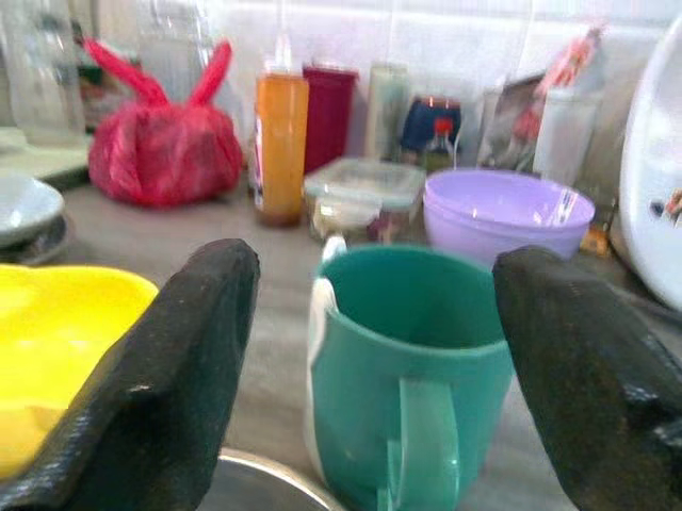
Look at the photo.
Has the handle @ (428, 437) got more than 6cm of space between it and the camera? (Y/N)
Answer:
Y.
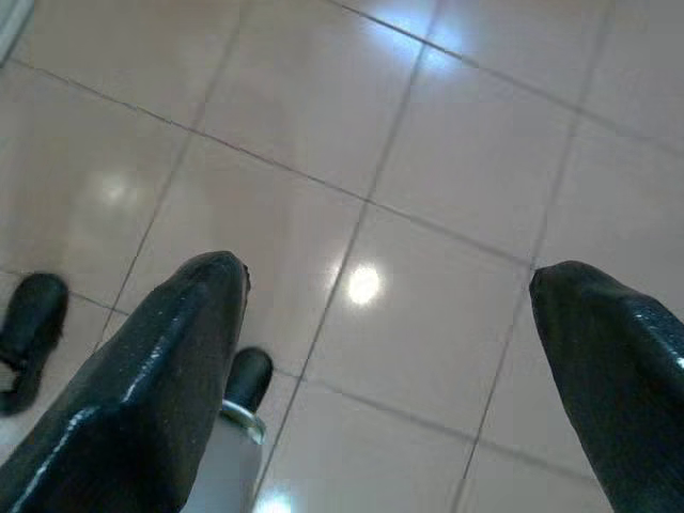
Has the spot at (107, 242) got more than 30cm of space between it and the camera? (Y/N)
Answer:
Y.
